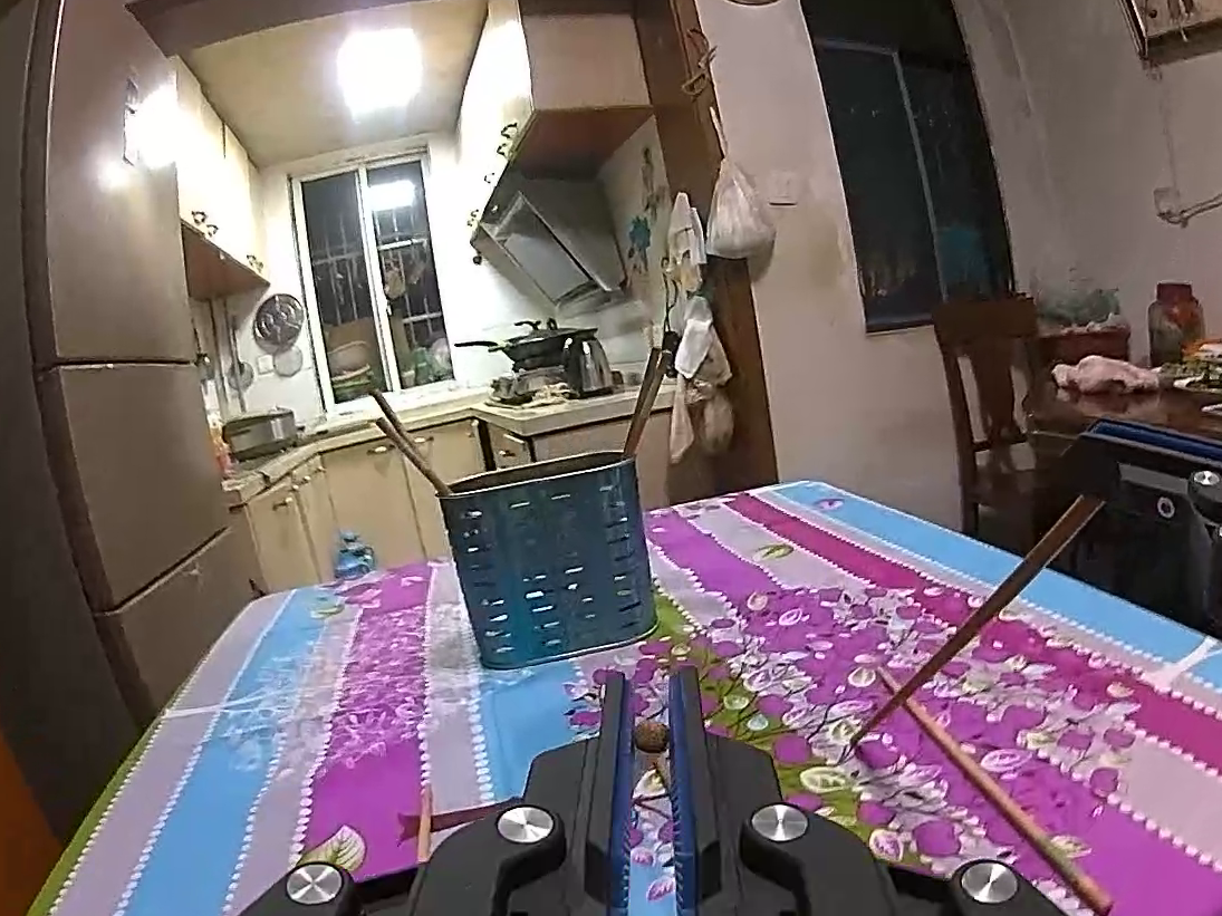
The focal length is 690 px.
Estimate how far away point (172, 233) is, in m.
1.076
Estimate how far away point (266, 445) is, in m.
2.748
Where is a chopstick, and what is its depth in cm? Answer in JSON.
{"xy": [961, 759], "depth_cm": 31.4}
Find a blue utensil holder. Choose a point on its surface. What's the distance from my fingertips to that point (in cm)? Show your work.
Where the fingertips would meet: pixel (645, 688), depth ≈ 13.1 cm
Blue utensil holder: pixel (546, 541), depth ≈ 50.6 cm
Ahead = object depth − fingertip depth = 50.6 − 13.1 = 37.5 cm
Right of the fingertips ≈ -7.4 cm
Down from the fingertips ≈ -1.1 cm
Straight-line distance = √(ahead² + right² + down²) = √(37.5² + (-7.4)² + (-1.1)²) = 38.2 cm
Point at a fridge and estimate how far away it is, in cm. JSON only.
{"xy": [68, 582], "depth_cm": 71.2}
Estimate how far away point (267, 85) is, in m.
2.110
